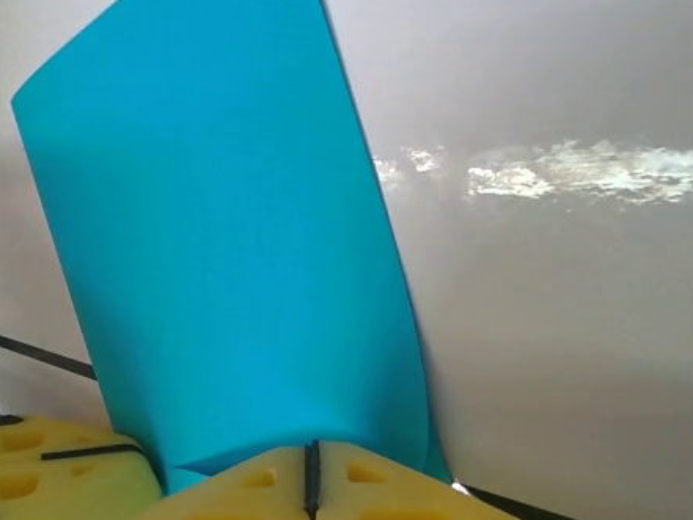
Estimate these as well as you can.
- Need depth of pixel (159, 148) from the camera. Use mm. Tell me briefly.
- 123 mm or so.
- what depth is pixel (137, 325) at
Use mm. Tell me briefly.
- 139 mm.
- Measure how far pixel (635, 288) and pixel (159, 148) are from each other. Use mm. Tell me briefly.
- Looks like 89 mm.
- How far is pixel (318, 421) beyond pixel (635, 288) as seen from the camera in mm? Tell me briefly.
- Roughly 34 mm farther from the camera.
